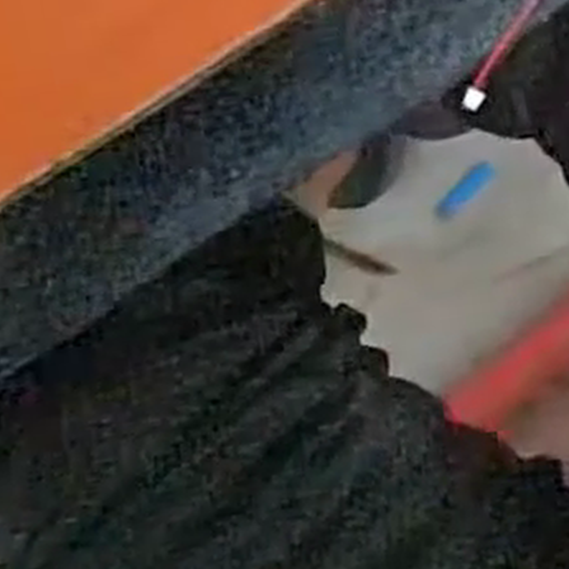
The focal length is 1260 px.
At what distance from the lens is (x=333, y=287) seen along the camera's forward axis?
104.9cm

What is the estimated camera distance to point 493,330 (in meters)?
1.020

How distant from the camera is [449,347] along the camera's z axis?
3.300 ft

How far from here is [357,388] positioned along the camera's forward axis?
517 mm

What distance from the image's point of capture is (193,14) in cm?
24.1

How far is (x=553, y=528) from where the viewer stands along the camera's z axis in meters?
0.478

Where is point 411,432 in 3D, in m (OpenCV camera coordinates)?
(0.051, 0.059, 0.511)

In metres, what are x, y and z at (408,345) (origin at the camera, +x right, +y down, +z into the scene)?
(0.098, 0.048, 1.003)

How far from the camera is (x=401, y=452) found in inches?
19.80

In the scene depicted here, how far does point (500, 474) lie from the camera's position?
1.662 ft

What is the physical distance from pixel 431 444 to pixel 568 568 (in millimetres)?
73

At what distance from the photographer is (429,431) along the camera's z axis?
0.516 meters

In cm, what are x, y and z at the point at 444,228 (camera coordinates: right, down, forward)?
(14.2, -4.9, 111.2)
